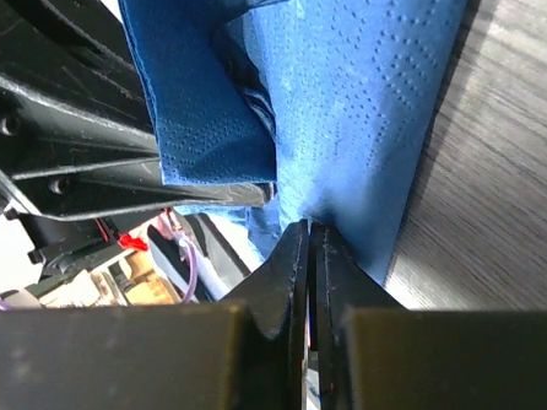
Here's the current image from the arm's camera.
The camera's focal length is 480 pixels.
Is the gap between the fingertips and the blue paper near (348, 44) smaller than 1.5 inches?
no
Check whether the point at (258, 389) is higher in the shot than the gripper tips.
no
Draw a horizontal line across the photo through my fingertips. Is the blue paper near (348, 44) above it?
yes
